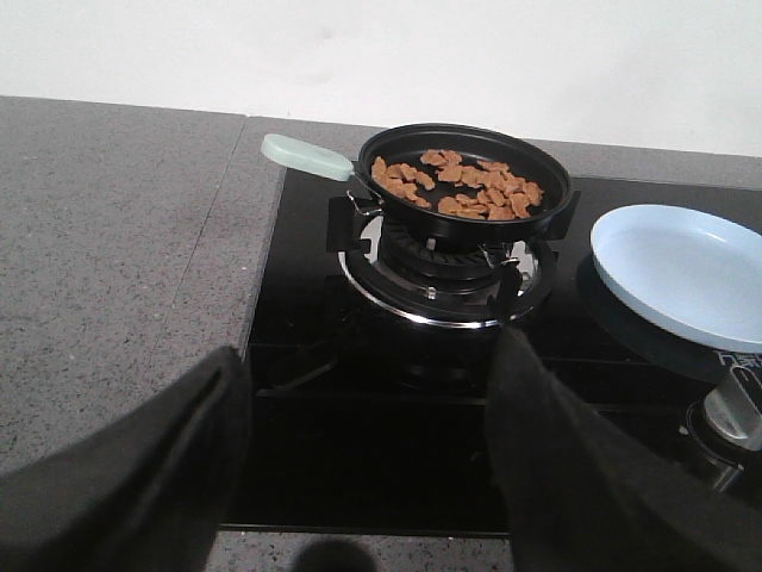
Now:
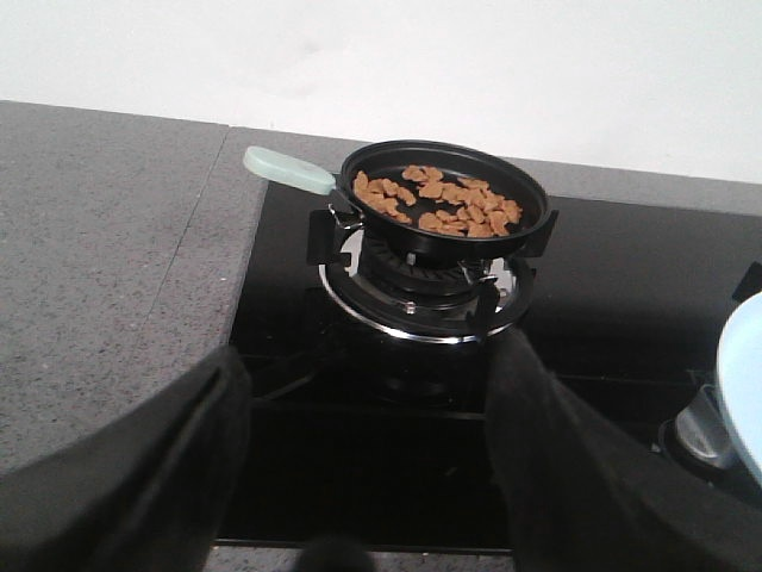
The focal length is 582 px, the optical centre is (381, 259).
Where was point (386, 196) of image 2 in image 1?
[404, 180]
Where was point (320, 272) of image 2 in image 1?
[340, 259]
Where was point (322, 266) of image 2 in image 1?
[341, 253]
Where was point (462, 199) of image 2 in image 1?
[482, 182]
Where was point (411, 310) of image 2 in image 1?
[432, 295]
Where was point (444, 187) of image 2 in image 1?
[463, 171]
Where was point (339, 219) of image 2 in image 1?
[358, 206]
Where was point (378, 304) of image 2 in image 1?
[398, 290]
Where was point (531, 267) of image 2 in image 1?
[553, 250]
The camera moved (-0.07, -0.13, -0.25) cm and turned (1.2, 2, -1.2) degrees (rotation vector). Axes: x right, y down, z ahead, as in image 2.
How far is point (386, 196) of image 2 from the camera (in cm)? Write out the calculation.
Same point in image 1: (404, 180)
Lens distortion: small
Without the rotation = (404, 180) rotated by (-1.2, -2, 1.2) degrees = (385, 193)
Shift in y = 193 − 196 = -3 px, too small to triangulate
Estimated depth ≈ 47.0 cm
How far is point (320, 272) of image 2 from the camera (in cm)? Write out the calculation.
Same point in image 1: (340, 259)
Lens distortion: small
Without the rotation = (340, 259) rotated by (-1.2, -2, 1.2) degrees = (319, 270)
Shift in y = 270 − 272 = -2 px, too small to triangulate
Estimated depth ≈ 47.1 cm
